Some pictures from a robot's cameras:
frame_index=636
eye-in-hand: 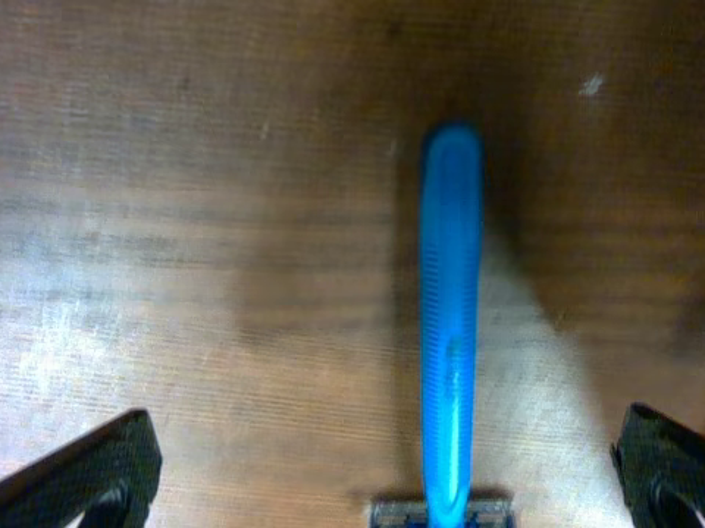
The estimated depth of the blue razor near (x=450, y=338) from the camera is 89 mm.
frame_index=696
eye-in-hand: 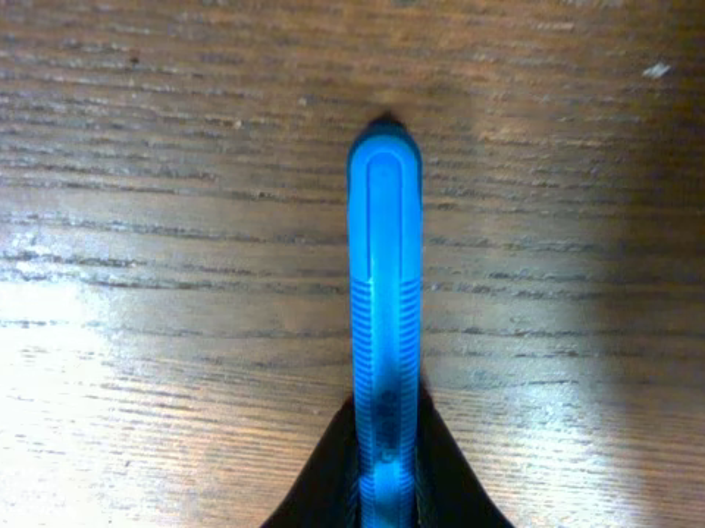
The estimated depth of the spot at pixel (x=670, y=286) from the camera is 77 mm.
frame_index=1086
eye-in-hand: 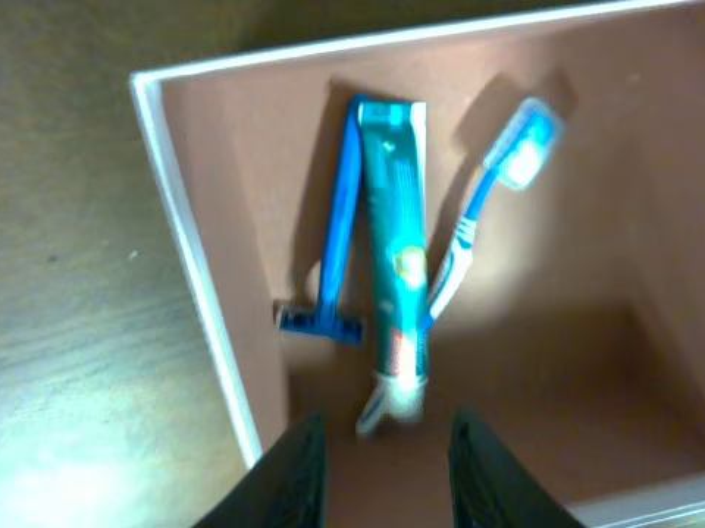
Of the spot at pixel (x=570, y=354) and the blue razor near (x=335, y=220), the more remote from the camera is the spot at pixel (x=570, y=354).
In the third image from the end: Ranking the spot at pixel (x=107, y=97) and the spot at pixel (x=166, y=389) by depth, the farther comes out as the spot at pixel (x=166, y=389).
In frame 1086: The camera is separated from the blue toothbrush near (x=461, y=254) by 231 mm.
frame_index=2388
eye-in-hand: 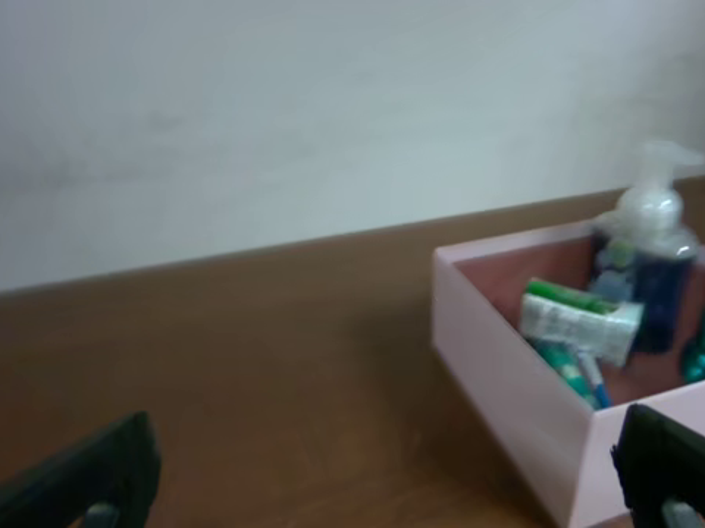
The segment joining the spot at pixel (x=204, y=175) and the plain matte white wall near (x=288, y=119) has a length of 119 mm.
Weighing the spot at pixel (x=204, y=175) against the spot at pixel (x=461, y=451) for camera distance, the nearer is the spot at pixel (x=461, y=451).
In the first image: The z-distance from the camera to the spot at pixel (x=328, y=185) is 94 mm.
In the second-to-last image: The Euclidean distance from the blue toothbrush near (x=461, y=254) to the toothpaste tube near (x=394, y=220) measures 42 mm.
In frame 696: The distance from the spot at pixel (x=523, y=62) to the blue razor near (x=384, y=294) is 38 mm.
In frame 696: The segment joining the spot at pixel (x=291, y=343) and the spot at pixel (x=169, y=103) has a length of 44 mm.
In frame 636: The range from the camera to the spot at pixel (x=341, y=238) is 98 mm.
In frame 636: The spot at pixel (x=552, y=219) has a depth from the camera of 92 mm.
